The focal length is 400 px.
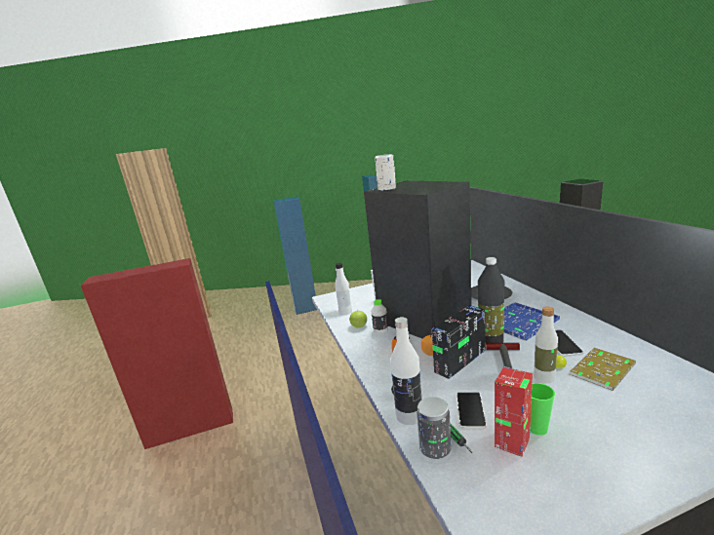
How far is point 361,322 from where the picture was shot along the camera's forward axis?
1603 mm

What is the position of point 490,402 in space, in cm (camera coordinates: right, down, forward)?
(37.9, 38.5, 111.7)

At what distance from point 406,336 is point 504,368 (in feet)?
0.810

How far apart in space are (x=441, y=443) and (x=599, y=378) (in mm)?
554

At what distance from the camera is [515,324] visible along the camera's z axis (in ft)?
4.946

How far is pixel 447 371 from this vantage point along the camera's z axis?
4.057ft

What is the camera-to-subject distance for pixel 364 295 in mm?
1943

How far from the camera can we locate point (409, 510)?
1.708 meters

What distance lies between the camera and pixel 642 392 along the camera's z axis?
3.546 ft

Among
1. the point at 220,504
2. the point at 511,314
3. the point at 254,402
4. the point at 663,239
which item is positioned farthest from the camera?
the point at 254,402

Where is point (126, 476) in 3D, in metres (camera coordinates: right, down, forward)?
(-1.209, 1.098, 2.103)

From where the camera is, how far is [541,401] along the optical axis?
93.8cm

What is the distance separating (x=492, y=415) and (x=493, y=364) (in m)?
0.244

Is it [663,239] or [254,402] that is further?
[254,402]

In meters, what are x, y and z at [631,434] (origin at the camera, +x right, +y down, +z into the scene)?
(0.670, 0.407, 0.950)

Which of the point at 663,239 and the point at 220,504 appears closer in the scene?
the point at 663,239

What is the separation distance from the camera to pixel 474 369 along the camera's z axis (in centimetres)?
127.2

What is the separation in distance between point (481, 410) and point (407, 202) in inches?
27.09

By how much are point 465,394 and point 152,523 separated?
5.299ft

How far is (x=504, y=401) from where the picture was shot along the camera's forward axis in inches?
35.58

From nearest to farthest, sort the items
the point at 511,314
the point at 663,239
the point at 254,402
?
the point at 663,239 → the point at 511,314 → the point at 254,402

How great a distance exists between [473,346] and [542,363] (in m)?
0.223
